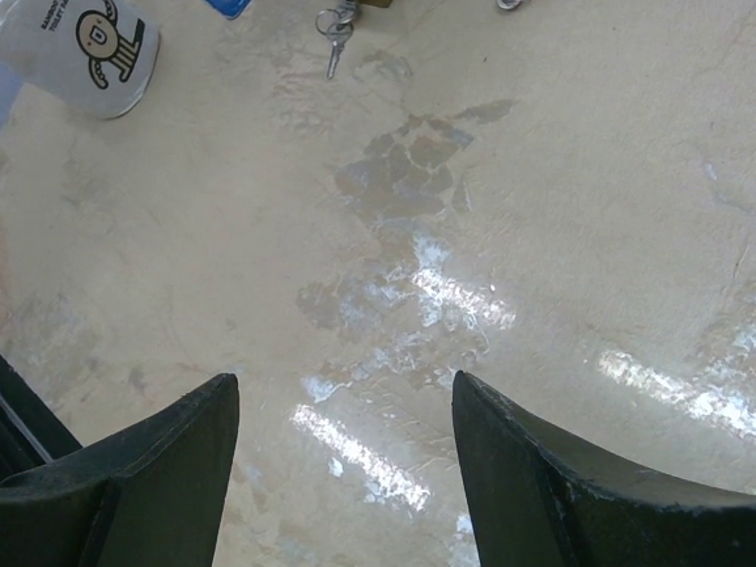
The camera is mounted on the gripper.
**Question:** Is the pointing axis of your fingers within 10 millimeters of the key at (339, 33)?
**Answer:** no

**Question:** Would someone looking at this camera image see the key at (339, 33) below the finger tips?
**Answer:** no

